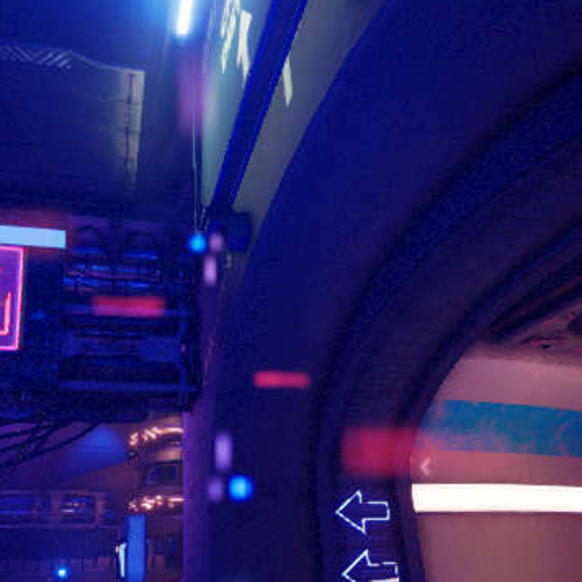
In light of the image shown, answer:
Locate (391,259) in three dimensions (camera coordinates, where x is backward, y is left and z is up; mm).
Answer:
(-10144, -1768, 518)

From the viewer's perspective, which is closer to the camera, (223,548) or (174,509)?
(223,548)

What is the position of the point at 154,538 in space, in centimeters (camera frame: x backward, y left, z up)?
(-3114, 877, -1595)

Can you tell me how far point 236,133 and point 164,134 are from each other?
36.0 feet

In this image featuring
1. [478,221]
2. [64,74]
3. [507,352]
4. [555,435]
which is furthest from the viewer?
[555,435]

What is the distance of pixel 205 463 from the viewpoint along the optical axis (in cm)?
1255

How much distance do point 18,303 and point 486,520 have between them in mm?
13731

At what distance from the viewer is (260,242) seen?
9456 mm

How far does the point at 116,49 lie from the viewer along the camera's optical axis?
7280 cm

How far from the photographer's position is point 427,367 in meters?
12.4

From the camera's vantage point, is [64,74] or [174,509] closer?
[64,74]

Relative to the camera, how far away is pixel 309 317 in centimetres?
1129

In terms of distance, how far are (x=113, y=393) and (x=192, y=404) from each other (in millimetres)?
2385

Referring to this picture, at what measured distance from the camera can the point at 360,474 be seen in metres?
13.1

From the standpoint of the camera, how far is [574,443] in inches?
656

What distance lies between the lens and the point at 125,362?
13.7 meters

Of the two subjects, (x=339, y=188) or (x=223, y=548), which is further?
(x=223, y=548)

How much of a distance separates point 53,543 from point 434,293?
97.2 feet

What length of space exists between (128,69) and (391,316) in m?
7.06

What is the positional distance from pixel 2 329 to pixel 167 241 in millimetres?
5171

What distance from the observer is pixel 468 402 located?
14.1m

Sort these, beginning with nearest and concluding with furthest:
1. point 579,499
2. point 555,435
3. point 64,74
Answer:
point 64,74 → point 555,435 → point 579,499

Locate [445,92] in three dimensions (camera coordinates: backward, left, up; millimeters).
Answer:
(-6938, -1778, 2325)
